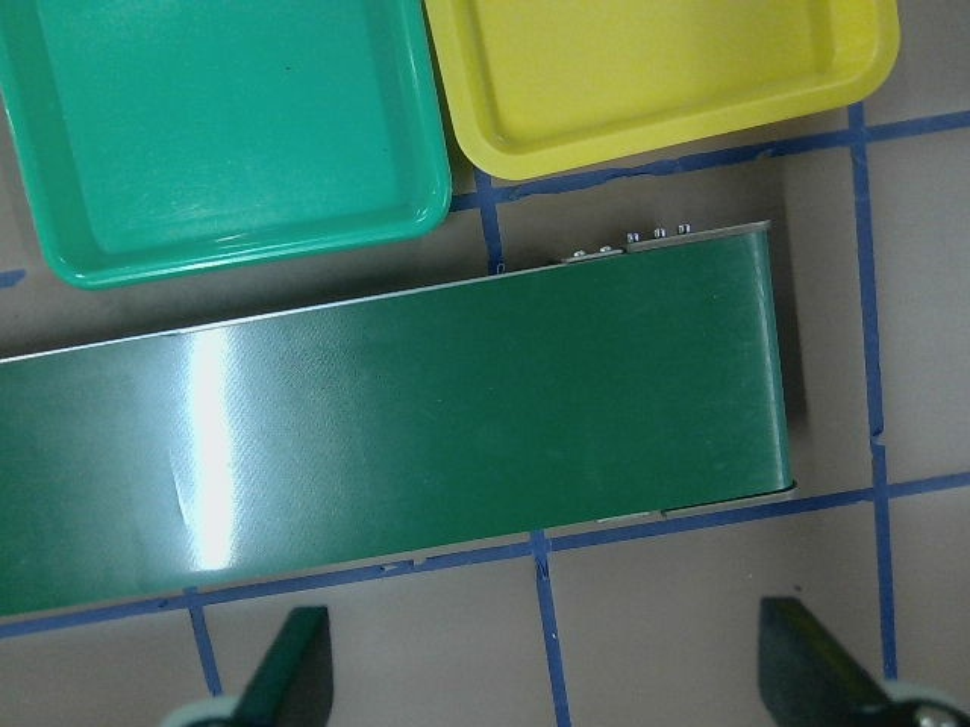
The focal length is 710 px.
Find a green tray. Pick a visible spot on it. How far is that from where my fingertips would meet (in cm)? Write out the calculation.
Where the fingertips would meet: at (539, 617), depth: about 16.0 cm
Green tray: at (214, 132), depth: about 43.6 cm
Forward = object depth - fingertip depth = 43.6 - 16.0 = 27.6 cm
Right of the fingertips: about -18.1 cm
Down from the fingertips: about -20.1 cm
Straight-line distance = sqrt(forward^2 + right^2 + down^2) = sqrt(27.6^2 + (-18.1)^2 + (-20.1)^2) = 38.6 cm
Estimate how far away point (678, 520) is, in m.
0.483
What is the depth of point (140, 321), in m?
0.458
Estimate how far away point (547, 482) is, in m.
0.403
